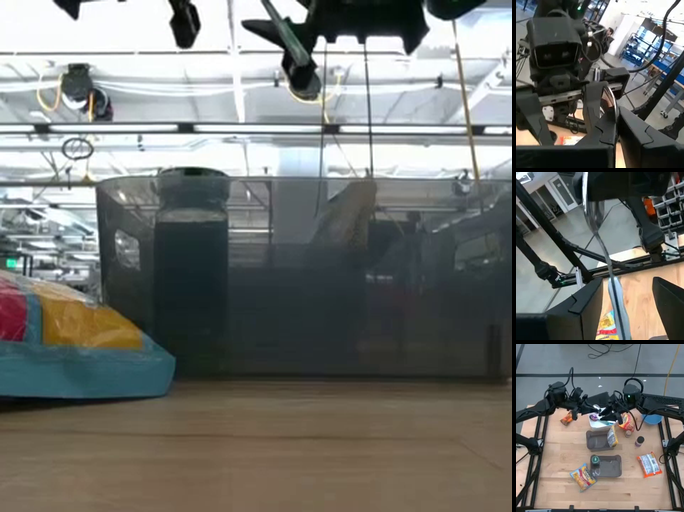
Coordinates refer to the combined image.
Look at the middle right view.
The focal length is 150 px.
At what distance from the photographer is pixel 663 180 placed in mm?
118

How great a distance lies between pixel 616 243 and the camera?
2.789 meters

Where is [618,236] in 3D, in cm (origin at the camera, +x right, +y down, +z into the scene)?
(38.0, -39.2, 297.4)

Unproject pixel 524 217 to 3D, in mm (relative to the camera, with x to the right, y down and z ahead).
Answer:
(-2642, -1357, 5539)

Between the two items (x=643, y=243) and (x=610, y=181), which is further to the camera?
(x=643, y=243)

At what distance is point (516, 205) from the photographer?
535.2 centimetres

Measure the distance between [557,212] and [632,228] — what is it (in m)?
3.822

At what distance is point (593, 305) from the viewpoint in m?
0.076

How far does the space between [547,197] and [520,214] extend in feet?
3.577

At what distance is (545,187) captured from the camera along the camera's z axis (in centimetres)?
544.2

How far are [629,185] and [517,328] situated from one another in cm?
10.5

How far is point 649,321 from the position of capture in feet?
1.438

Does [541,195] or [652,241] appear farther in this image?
[541,195]

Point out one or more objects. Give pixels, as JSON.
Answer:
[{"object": "metal spoon", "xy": [594, 216]}]

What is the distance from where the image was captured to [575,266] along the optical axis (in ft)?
2.401

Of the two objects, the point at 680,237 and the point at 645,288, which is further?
the point at 680,237

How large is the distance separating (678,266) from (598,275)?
373 millimetres

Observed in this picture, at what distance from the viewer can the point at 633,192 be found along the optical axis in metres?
0.112
